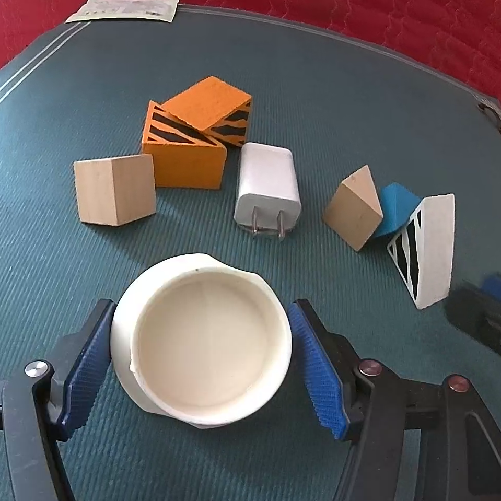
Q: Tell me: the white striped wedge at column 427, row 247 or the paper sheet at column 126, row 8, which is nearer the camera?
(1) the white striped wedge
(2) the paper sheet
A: (1)
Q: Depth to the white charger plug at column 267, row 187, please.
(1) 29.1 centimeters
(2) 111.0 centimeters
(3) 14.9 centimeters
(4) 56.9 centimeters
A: (3)
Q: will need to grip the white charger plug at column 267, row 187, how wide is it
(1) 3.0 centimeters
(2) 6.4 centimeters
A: (1)
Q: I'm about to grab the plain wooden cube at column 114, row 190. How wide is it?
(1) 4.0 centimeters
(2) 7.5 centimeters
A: (1)
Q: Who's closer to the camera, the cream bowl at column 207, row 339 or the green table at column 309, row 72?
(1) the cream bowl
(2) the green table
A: (1)
